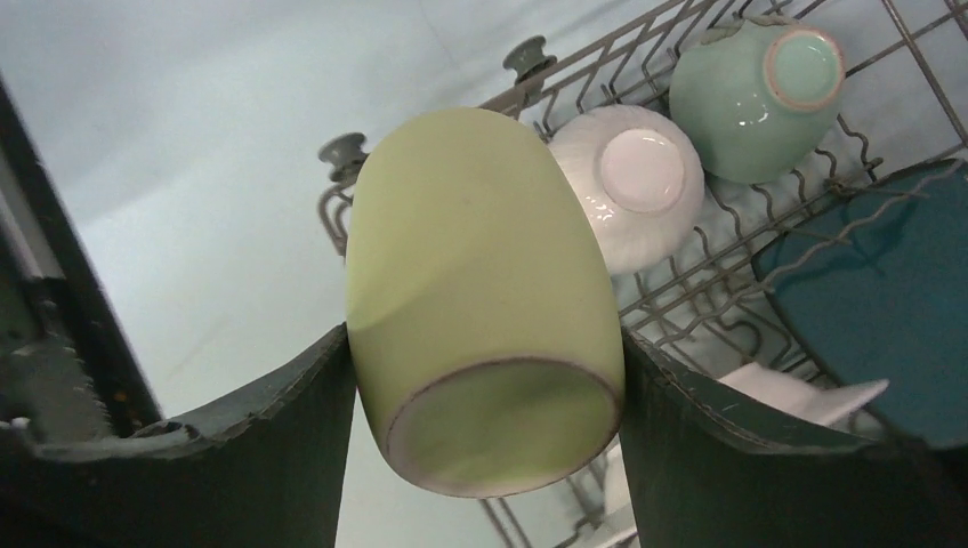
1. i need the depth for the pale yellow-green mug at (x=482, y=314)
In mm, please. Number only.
102
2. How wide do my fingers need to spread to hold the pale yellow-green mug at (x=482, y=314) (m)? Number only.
0.066
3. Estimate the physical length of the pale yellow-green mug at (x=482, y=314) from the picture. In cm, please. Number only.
11.3
